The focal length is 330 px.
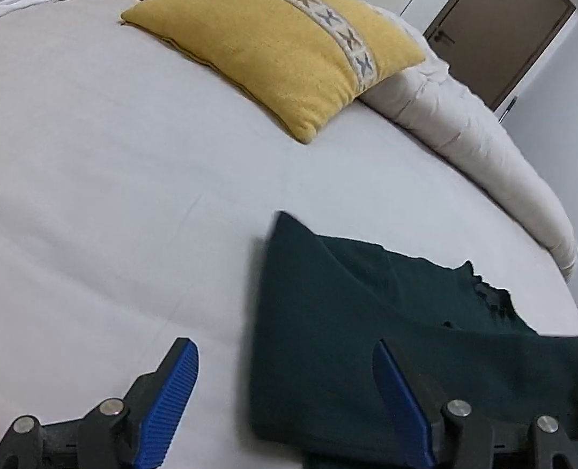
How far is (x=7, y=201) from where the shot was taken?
0.150 meters

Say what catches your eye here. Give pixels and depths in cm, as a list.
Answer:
- yellow cushion [278, 44]: 40.1 cm
- rolled beige duvet [461, 131]: 63.2 cm
- brown door [502, 18]: 173.5 cm

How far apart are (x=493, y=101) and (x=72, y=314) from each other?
9.493 ft

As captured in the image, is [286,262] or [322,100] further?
[322,100]

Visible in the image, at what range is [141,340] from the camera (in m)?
0.147

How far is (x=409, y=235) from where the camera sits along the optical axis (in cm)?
36.4

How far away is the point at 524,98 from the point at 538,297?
94.58 inches

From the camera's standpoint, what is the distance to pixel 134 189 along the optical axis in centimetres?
21.2

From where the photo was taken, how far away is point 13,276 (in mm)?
128

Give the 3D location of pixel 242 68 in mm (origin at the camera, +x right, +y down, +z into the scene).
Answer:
(-61, -222, 397)

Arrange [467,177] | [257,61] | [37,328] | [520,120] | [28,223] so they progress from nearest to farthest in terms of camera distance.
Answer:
[37,328]
[28,223]
[257,61]
[467,177]
[520,120]

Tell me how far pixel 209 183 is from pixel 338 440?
205 millimetres

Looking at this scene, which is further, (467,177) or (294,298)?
(467,177)

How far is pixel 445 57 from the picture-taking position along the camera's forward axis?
6.606ft

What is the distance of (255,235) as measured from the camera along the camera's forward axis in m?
0.240

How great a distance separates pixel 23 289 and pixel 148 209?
10.0 cm

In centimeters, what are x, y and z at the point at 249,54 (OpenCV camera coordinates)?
(-5.2, -24.2, 39.4)

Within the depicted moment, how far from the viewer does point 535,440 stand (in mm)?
52
